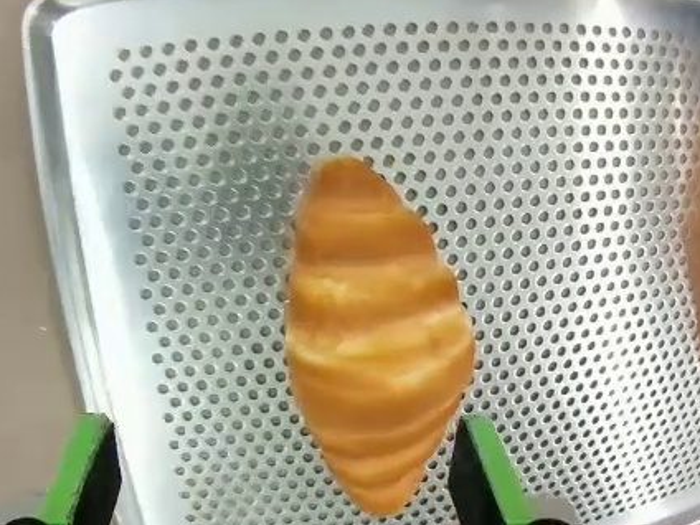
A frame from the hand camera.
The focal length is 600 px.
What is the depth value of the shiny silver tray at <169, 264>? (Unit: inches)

8.6 inches or so.

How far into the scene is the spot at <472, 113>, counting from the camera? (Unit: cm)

Around 22.2 centimeters.

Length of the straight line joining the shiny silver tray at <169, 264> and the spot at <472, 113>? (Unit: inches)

Estimated: 5.1 inches.

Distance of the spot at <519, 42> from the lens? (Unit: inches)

Looks like 8.7 inches.

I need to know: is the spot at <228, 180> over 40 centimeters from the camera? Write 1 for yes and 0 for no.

0

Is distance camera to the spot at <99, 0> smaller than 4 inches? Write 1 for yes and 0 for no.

0

